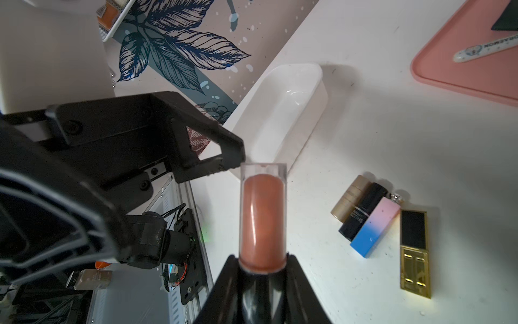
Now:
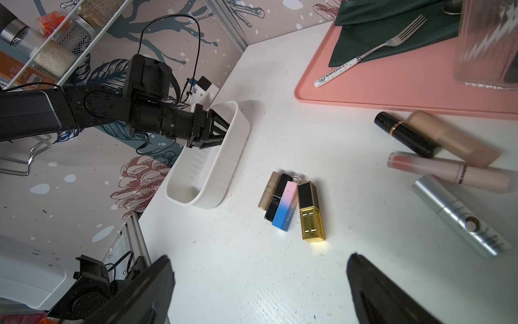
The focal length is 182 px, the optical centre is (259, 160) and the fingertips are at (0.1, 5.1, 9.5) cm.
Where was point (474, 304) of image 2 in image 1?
out of view
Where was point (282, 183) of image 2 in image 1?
[372, 196]
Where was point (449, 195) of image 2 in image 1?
out of view
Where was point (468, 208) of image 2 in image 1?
out of view
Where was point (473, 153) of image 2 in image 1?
out of view
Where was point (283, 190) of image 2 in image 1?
[374, 207]
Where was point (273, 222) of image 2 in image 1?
[353, 243]
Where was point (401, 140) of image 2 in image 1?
out of view
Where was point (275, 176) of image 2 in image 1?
[362, 182]
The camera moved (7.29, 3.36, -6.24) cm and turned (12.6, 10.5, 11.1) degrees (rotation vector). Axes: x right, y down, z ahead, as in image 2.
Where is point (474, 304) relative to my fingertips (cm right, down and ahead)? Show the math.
In image 1: out of view, so can't triangulate
Depth by eye ≈ 15.3 cm
Right of the camera ≈ 18.1 cm
Down from the camera ≈ 11.4 cm
From the fingertips = (right, down, depth) - fingertips = (18.1, 11.4, 15.3) - (0.1, 5.1, 9.5) = (18.0, 6.3, 5.8) cm
If I closed now, would that point be between the fingertips? no
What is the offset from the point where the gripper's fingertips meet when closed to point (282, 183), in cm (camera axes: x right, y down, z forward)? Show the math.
In image 1: (372, 196)
Lens distortion: small
Without the rotation = (372, 196) rotated by (-12.6, -10.5, -11.1) degrees = (343, 215)
Disparity in x = 343 - 282 = 61 px
Pixels from centre = 343 - 259 = 84 px
Depth = (focal length * move right - pixels from centre * move ahead) / disparity = (182 * 7.29 - 84 * (-6.24)) / 61 = (1326.78 - (-524.16)) / 61 = 1850.94 / 61 = 30.3 cm
Right of the camera ≈ 3.8 cm
Down from the camera ≈ 3.6 cm
From the fingertips = (right, down, depth) - fingertips = (3.8, 3.6, 30.3) - (0.1, 5.1, 9.5) = (3.7, -1.5, 20.8) cm
If I closed now, would that point be between the fingertips? no
